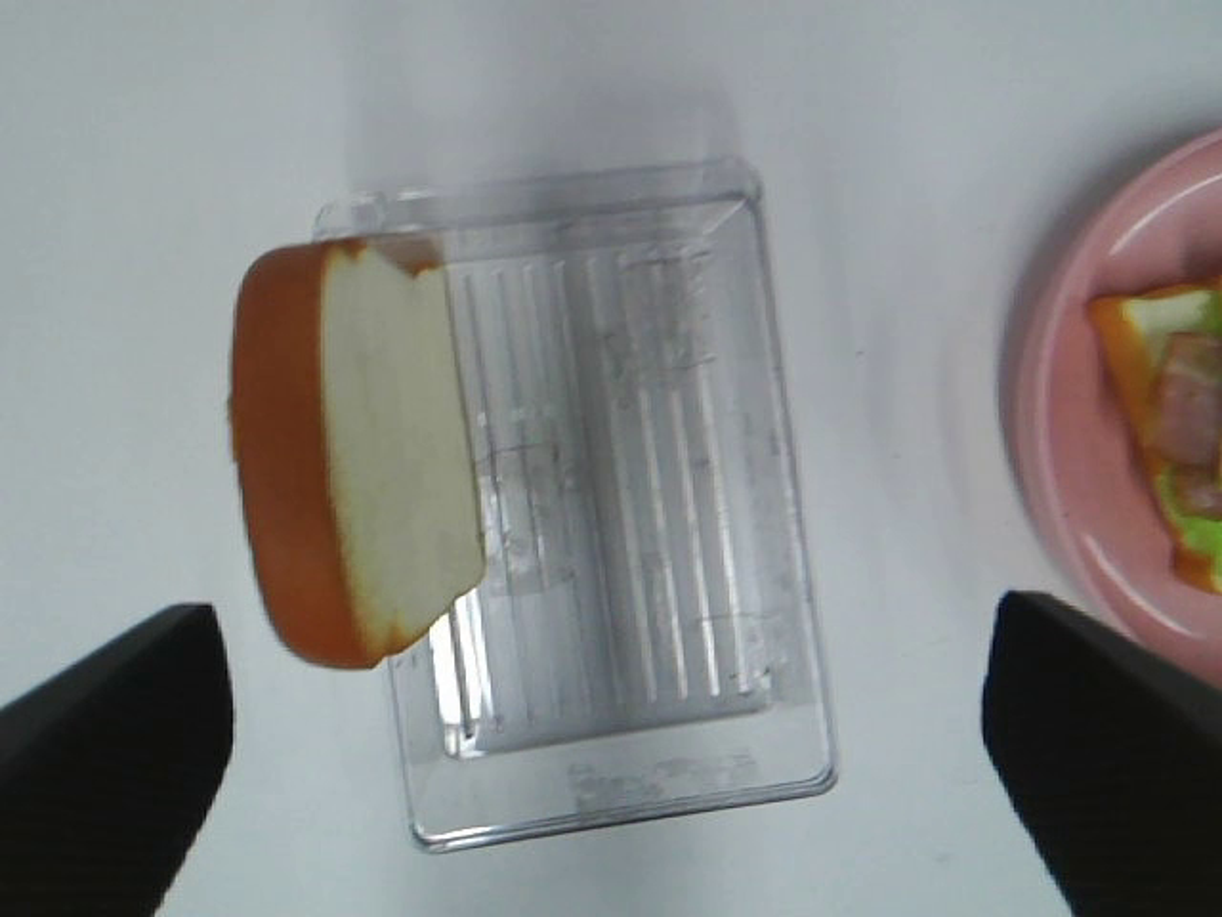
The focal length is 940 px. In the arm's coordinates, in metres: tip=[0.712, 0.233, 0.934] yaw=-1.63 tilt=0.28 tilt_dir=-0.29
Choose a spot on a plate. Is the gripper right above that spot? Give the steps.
Plate: at (1156, 237)
Spot straight below the gripper: (554, 454)
Gap right in the image ≈ 0.211 m
Gap up in the image ≈ 0.079 m
Image right, in the arm's axes = (cos(yaw), sin(yaw)) = (cos(-1.63), sin(-1.63)) = (-0.059, -0.998)
Image up, in the arm's axes = (-sin(yaw), cos(yaw)) = (0.998, -0.059)
Move = gap right × image right + gap up × image up = 0.211 × (-0.059, -0.998) + 0.079 × (0.998, -0.059) = (0.066, -0.215) m
Goal = tip + move = (0.712, 0.233) + (0.066, -0.215) = (0.778, 0.018) m
Length of the move = √(0.066² + (-0.215)²) = 0.225 m
Lined up (within 0.02 m)? 0.225 ≥ 0.02, so no
